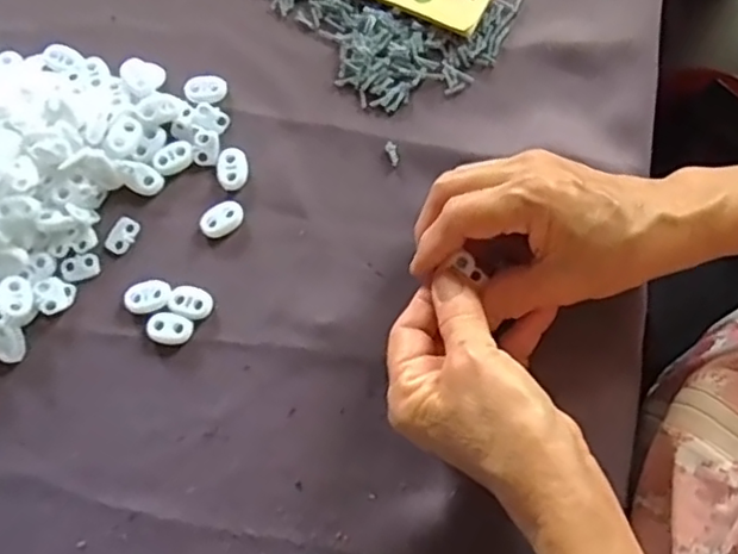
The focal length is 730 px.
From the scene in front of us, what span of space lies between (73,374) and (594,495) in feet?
0.88

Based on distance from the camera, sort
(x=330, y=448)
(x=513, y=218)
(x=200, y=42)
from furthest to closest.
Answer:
(x=200, y=42) → (x=330, y=448) → (x=513, y=218)

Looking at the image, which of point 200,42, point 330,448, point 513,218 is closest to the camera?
point 513,218

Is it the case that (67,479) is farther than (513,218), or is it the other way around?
(67,479)

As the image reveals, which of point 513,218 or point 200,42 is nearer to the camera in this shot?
point 513,218

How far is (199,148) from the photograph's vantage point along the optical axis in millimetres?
410

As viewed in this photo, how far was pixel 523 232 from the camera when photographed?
31.8cm

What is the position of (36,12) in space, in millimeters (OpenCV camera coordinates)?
(-189, -154, 445)

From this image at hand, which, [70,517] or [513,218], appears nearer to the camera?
[513,218]

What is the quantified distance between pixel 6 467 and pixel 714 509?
0.34m

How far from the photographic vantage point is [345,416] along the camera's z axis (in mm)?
378

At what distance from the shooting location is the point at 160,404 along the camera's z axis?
1.294 feet

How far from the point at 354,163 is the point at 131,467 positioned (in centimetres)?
18.7

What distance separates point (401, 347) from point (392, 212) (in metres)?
0.08

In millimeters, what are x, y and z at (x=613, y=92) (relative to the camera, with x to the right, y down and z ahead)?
(135, -102, 379)

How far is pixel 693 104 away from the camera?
854 mm

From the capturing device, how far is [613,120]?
0.38 metres

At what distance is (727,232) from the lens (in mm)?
307

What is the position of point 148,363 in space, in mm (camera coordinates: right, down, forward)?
(-108, 42, 399)

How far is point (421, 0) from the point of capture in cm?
40.0

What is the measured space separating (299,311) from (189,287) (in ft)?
0.19

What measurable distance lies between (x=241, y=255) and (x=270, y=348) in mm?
52

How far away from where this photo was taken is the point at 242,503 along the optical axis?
1.249ft
